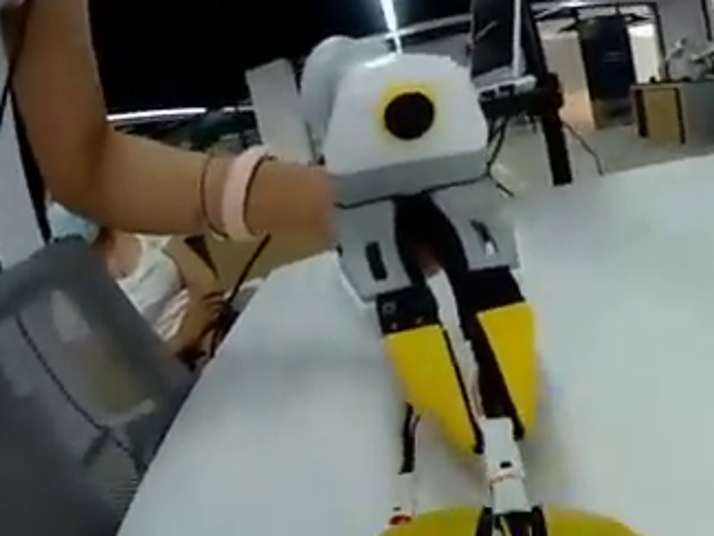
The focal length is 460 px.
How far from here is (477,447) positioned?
0.14 metres

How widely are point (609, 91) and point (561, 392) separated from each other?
581.4 cm

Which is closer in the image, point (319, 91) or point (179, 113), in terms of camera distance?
point (319, 91)

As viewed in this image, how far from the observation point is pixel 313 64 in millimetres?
221

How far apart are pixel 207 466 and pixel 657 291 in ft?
1.00

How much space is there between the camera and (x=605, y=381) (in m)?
0.20

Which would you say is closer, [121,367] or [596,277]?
[596,277]

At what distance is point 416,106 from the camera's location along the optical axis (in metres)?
0.19

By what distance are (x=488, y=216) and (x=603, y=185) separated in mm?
437

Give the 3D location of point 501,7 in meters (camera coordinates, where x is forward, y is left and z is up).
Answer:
(0.570, -0.179, 0.379)

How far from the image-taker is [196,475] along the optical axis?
0.814 ft

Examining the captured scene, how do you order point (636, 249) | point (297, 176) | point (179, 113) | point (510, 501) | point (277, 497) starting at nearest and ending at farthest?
point (510, 501), point (277, 497), point (297, 176), point (636, 249), point (179, 113)

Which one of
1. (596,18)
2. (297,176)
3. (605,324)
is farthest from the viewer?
(596,18)

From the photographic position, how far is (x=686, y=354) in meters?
0.19

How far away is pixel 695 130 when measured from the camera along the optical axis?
12.078ft

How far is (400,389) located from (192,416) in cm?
16.7

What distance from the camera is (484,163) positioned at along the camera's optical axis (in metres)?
0.21

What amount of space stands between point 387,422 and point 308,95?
172 mm

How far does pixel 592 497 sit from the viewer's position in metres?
0.14

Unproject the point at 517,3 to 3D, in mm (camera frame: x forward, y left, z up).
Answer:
(492, -174, 338)

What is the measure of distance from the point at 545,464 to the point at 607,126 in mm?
5844

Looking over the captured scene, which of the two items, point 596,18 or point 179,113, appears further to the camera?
point 179,113

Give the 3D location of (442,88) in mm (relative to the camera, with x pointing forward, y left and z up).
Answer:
(190, -33, 78)
